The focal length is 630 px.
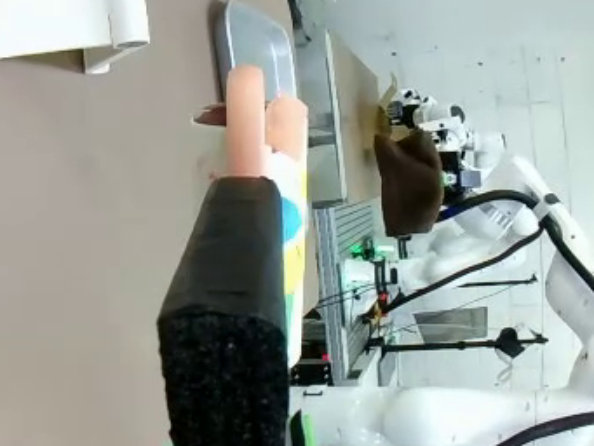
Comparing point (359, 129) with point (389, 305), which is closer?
point (389, 305)

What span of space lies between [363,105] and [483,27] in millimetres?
1599

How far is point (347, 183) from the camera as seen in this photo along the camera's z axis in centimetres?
227.7

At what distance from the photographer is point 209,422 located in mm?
95

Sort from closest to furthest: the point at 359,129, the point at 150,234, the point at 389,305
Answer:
1. the point at 150,234
2. the point at 389,305
3. the point at 359,129

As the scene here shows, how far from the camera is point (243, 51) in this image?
0.899 m

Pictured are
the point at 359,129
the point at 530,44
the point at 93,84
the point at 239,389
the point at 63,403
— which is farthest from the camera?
the point at 530,44

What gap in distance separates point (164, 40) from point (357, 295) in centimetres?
174.4

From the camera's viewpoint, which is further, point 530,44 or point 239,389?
point 530,44

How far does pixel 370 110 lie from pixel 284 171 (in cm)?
280.7

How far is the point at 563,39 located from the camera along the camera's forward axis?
3.667 metres

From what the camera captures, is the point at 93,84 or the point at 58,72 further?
the point at 93,84

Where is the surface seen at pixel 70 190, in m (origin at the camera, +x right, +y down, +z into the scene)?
(-0.176, -0.028, 0.470)

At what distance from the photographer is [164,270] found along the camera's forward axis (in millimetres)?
616

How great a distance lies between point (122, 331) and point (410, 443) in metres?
0.625

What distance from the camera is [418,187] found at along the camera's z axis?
971 millimetres

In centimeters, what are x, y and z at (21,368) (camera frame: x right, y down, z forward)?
(-18.8, 9.8, 39.4)

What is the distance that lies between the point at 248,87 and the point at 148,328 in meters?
0.440

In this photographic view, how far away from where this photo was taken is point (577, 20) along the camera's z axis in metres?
3.625

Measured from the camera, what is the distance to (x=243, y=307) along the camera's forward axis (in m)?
0.093

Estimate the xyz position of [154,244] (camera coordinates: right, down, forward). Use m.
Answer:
(-0.138, 0.020, 0.599)

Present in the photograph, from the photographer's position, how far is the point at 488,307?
11.026ft

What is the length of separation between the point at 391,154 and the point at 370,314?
1.473 metres
